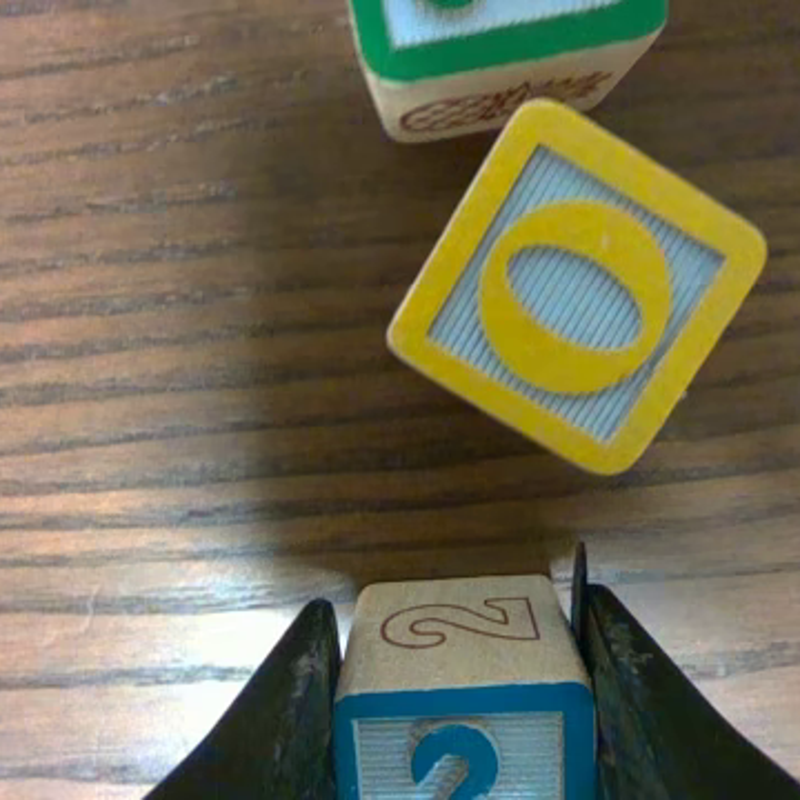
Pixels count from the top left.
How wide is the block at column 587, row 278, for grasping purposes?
Around 2.9 centimetres across.

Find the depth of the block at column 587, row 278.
It's roughly 7.2 centimetres from the lens.

